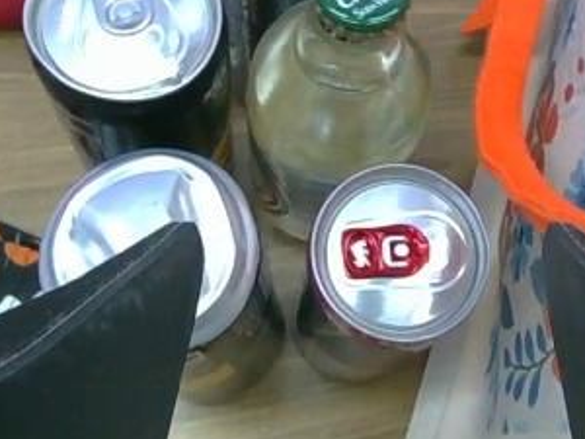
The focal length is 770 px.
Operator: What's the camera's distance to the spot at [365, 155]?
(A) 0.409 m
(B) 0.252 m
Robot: B
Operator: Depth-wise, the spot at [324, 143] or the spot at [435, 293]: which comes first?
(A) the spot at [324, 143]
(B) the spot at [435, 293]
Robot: B
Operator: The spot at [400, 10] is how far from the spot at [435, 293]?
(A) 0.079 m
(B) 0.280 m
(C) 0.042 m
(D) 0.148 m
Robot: A
